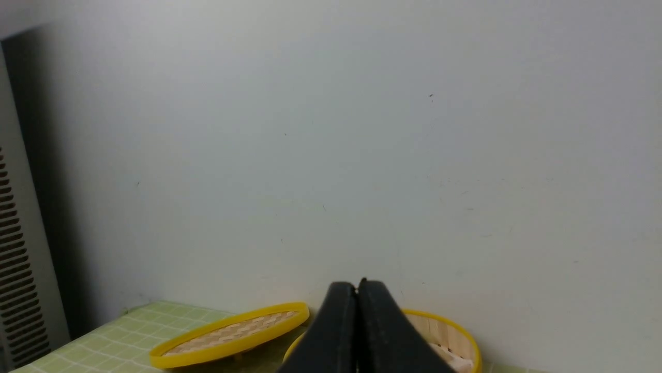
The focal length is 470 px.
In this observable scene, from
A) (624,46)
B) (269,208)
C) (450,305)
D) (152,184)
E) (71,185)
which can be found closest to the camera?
(624,46)

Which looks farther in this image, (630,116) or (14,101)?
(14,101)

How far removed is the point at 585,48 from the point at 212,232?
28.43 inches

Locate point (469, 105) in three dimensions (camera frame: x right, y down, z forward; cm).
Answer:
(17.3, -12.0, 63.2)

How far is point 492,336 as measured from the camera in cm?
69.1

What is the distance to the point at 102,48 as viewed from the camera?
100.3 cm

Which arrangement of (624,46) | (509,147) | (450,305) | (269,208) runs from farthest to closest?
(269,208), (450,305), (509,147), (624,46)

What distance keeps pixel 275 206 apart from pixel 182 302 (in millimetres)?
389

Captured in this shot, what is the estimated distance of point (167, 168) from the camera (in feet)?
3.21

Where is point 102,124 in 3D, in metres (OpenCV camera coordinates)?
(-0.536, -0.160, 1.062)

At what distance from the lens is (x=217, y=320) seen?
3.177 ft

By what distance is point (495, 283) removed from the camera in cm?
66.9

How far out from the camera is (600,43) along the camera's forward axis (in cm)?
54.1

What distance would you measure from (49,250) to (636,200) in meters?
1.37

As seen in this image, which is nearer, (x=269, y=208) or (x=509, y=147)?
(x=509, y=147)

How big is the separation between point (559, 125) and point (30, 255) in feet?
4.02

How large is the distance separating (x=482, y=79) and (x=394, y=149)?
160 millimetres

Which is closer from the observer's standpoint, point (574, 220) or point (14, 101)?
point (574, 220)

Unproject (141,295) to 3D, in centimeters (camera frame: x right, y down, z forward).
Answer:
(-48.0, 24.2, 113.8)

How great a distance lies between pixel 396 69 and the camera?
673mm

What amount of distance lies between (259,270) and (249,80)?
35.7 cm

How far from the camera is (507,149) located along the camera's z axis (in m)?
0.62

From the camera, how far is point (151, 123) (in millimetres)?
976
